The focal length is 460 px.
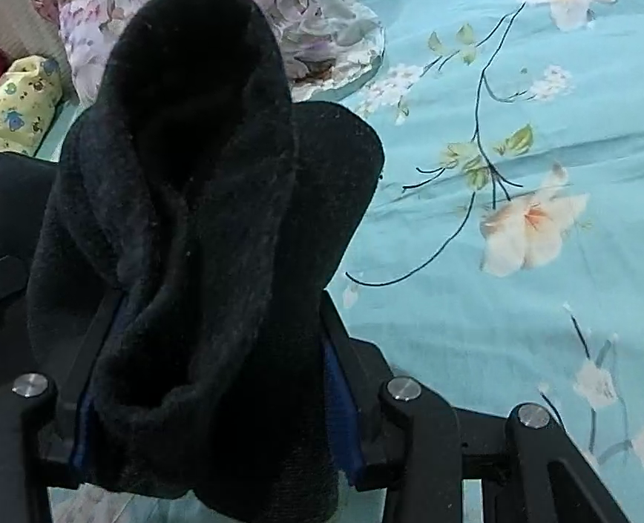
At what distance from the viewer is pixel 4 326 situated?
18.7 centimetres

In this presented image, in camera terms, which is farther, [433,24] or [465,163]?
[433,24]

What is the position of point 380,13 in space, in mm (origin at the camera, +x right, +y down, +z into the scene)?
(71, -248, 419)

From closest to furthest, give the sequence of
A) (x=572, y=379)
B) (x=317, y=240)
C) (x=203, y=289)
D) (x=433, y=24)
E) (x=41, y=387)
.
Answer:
(x=41, y=387) → (x=203, y=289) → (x=317, y=240) → (x=572, y=379) → (x=433, y=24)

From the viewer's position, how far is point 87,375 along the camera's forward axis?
76 millimetres

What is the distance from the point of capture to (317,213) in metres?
0.11

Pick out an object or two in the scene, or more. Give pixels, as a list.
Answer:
- pants (198, 213)

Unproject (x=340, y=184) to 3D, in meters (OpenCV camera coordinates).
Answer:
(0.005, -0.019, 0.111)

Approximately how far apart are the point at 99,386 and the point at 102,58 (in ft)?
1.78

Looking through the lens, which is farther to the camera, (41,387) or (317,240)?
(317,240)

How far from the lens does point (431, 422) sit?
0.253ft

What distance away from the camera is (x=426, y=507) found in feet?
0.19

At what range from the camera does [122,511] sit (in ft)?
0.75

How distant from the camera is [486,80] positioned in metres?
0.32

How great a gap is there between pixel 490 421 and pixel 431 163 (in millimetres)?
242

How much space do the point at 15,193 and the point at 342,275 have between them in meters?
0.20

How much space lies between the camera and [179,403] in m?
0.08

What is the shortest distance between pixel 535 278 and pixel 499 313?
0.03 metres
